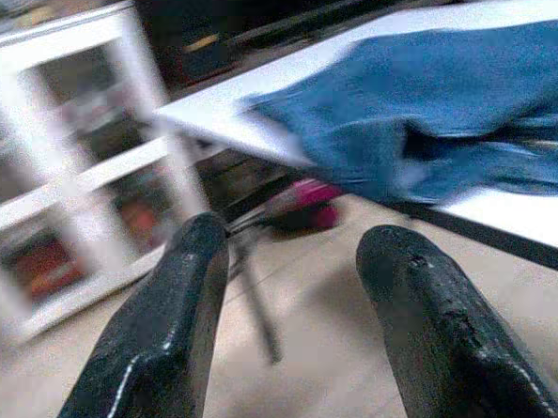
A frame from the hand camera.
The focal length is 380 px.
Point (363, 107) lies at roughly 0.38m from the camera.
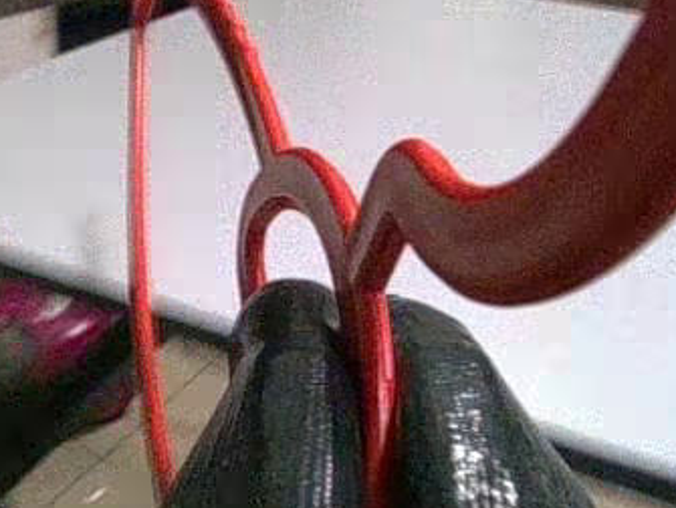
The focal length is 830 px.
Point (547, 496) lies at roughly 0.06m from the camera.
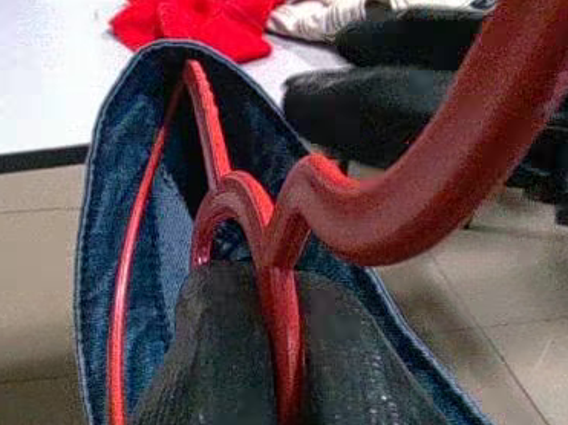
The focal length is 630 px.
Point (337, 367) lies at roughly 0.07m from the camera.
